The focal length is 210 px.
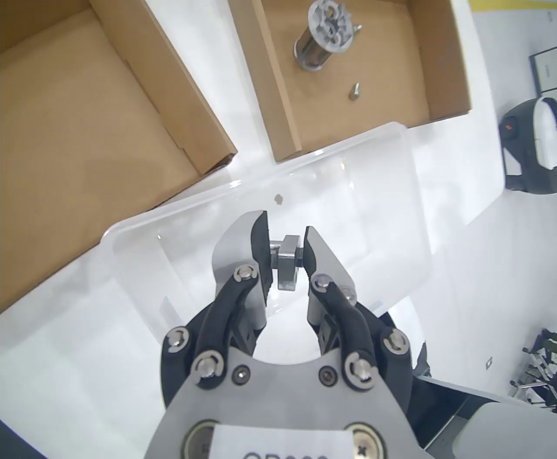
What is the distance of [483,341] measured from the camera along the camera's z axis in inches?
69.38

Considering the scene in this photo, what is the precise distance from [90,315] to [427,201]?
0.550 metres

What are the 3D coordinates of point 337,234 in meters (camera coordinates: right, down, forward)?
(0.094, 0.005, 0.324)

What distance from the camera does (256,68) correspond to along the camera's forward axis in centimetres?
22.6

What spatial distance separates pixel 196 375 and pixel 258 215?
0.082 metres

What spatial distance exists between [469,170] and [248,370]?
59.0 centimetres

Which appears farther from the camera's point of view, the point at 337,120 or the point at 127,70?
the point at 337,120

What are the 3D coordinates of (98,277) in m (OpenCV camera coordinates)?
(-0.196, 0.051, 0.220)

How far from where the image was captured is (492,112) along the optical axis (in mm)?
438

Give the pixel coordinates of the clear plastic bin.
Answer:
(402, 140)

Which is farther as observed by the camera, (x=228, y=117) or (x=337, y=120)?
(x=337, y=120)

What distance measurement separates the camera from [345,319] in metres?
0.077

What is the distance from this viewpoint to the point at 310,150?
11.22 inches

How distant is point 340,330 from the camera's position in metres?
0.074

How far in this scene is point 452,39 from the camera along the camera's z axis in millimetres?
276

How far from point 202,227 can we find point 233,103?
0.505ft

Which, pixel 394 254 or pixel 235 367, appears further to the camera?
pixel 394 254

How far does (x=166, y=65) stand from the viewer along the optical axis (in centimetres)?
16.8
